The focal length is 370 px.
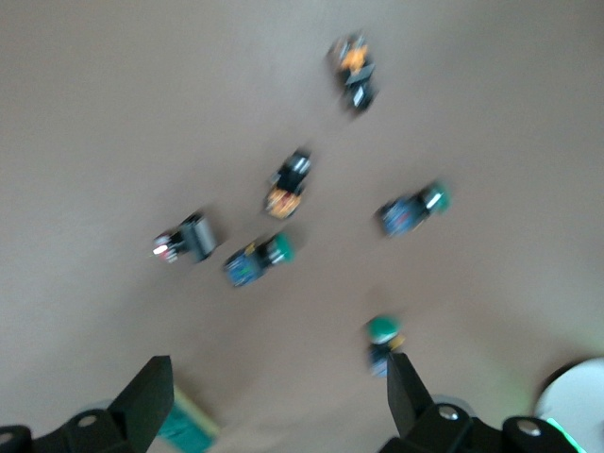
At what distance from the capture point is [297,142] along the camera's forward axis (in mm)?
429

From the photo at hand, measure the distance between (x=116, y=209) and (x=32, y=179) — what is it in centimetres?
9.4

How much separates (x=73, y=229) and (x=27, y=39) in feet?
0.67

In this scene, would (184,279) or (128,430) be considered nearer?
(128,430)

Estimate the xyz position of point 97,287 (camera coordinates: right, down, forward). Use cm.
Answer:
(-25.8, 7.4, 45.3)

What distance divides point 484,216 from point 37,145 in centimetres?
54.7

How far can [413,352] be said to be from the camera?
0.54 metres

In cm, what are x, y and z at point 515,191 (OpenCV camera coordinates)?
(27.9, -4.9, 47.9)

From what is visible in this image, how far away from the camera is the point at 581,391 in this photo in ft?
1.83

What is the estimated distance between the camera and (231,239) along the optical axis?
454mm

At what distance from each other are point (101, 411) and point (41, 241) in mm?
408

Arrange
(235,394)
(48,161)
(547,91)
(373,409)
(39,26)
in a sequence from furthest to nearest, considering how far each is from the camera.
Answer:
1. (373,409)
2. (235,394)
3. (547,91)
4. (48,161)
5. (39,26)

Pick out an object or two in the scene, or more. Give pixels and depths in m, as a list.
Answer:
- switch (184,426): 0.489 m

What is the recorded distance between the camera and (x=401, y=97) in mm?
427

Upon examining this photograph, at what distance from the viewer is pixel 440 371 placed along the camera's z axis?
0.55 m

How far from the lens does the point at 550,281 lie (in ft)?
1.73

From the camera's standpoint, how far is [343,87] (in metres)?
0.42

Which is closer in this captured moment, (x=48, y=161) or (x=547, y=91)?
(x=48, y=161)
